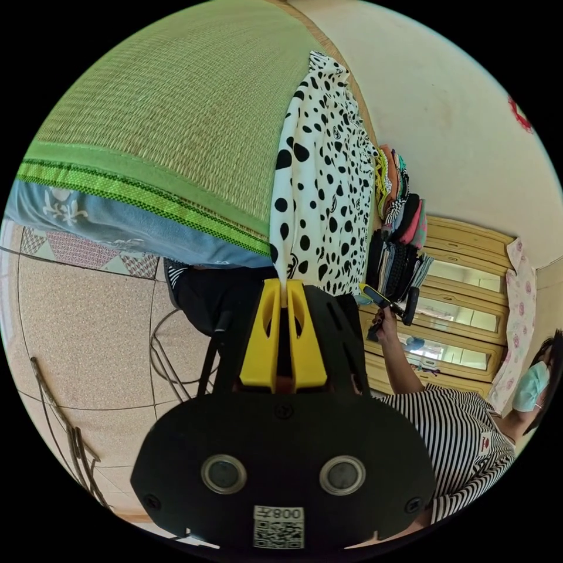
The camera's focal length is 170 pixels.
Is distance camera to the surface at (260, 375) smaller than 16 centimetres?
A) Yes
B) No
A
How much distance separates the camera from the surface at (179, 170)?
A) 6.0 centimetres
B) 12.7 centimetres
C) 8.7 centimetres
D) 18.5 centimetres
C
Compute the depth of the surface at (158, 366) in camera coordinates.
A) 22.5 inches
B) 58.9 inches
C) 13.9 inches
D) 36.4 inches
A
